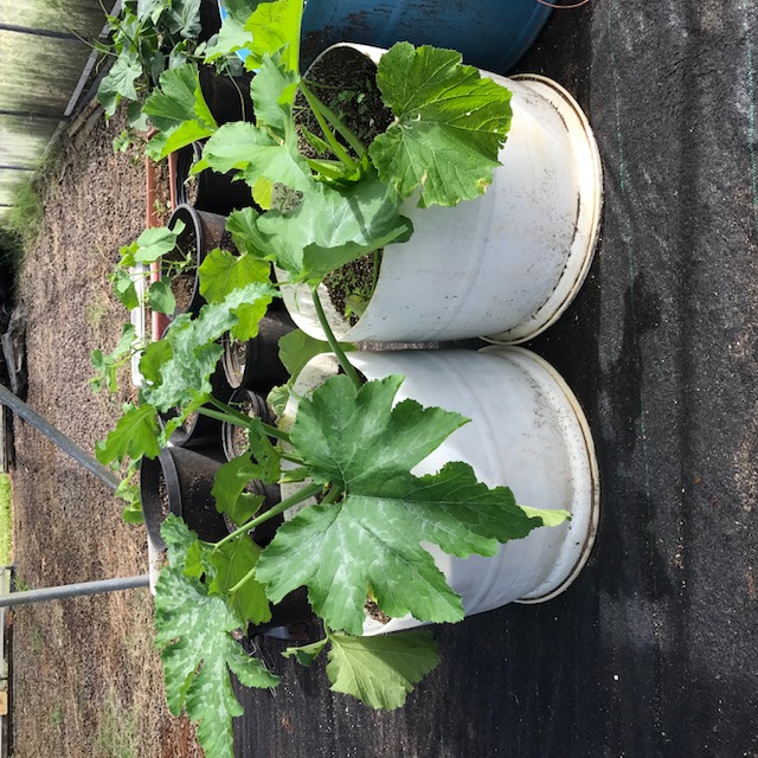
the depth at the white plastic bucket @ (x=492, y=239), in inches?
The depth is 85.1 in.
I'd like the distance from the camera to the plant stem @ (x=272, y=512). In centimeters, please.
Close to 227.7 cm.
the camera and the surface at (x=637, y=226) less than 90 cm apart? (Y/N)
N
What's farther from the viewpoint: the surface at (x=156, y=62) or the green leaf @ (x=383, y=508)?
I'd go with the surface at (x=156, y=62).
